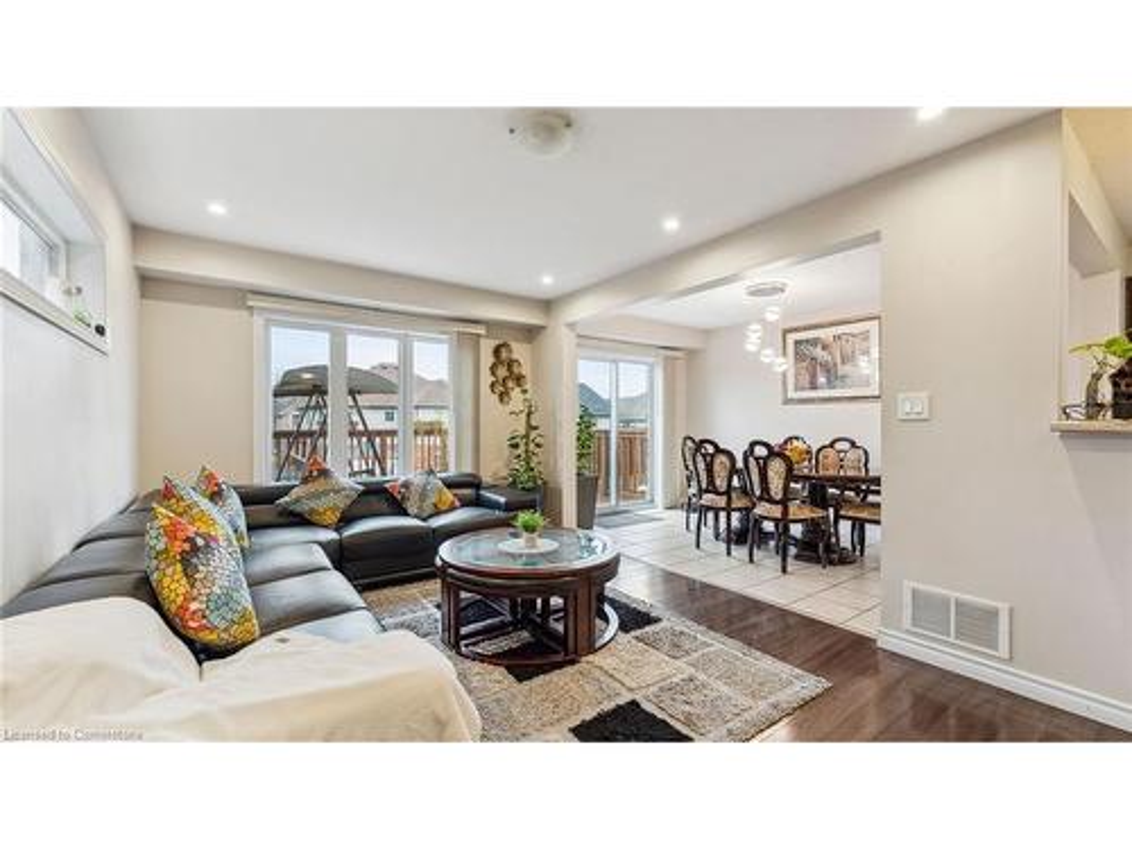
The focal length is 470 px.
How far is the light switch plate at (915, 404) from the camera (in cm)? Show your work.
Edges: (896, 406), (930, 406)
True size ~ 16.3 cm
Apparent size = 930 - 896 = 34 px
Depth = focal length * true size / apparent size = 470 * 16.3 / 34 = 225.3 cm
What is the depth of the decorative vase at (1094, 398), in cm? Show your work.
Edges: (1093, 371), (1094, 419)
True size ~ 19.5 cm
Apparent size = sqrt((1094 - 1093)**2 + (419 - 371)**2) = 48 px
Depth = focal length * true size / apparent size = 470 * 19.5 / 48 = 190.9 cm
